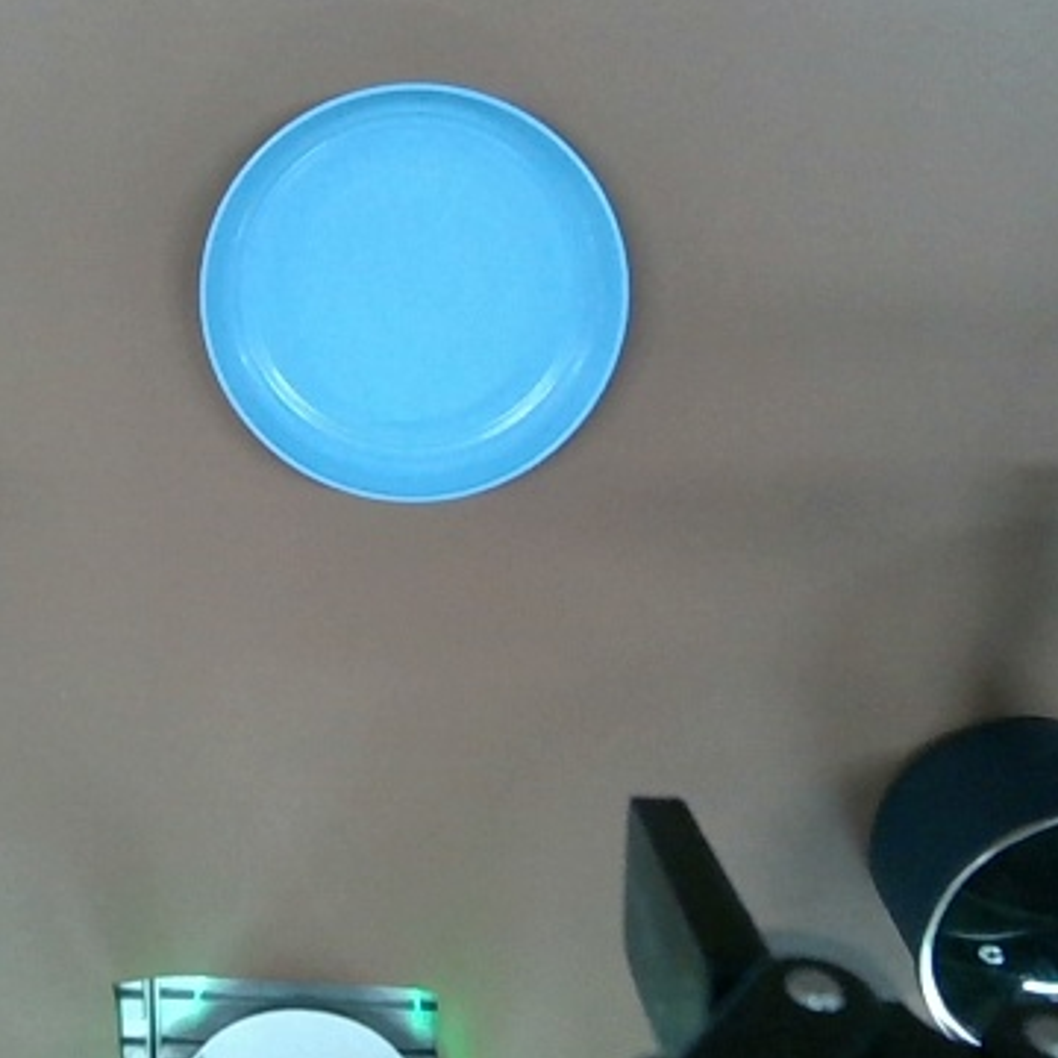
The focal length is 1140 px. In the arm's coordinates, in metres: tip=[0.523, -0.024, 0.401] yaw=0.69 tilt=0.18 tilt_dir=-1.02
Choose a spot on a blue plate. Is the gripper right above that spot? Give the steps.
Blue plate: pixel (412, 271)
Where the gripper would land: (366, 291)
Offset right in the picture ≈ 0.022 m
Offset up in the picture ≈ 0.009 m
Picture right, in the arm's axes = (cos(yaw), sin(yaw)) = (cos(0.69), sin(0.69)) = (0.771, 0.637)
Picture up, in the arm's axes = (-sin(yaw), cos(yaw)) = (-0.637, 0.771)
Move = offset right × picture right + offset up × picture up = 0.022 × (0.771, 0.637) + 0.009 × (-0.637, 0.771) = (0.011, 0.021) m
Target = tip + move = (0.523, -0.024) + (0.011, 0.021) = (0.534, -0.003) m
Length of the move = √(0.011² + 0.021²) = 0.024 m
Lined up (within 0.02 m)? 0.024 ≥ 0.02, so no
